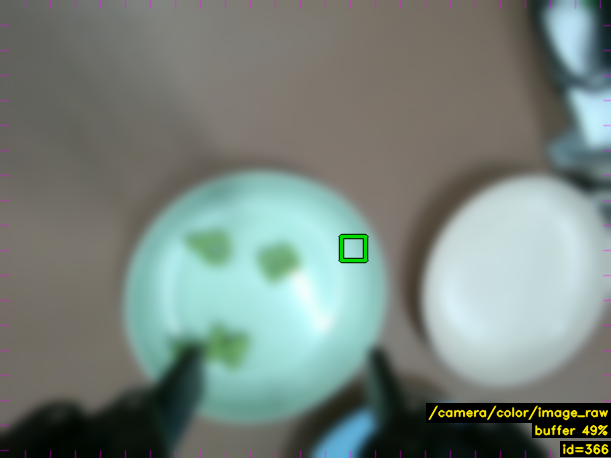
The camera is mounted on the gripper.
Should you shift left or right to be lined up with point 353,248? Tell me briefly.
Right, no doubt.
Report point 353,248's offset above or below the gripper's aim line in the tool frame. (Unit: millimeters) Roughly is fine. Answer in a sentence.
Offset is 38 mm up.
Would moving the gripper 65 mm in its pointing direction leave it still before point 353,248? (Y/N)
Y
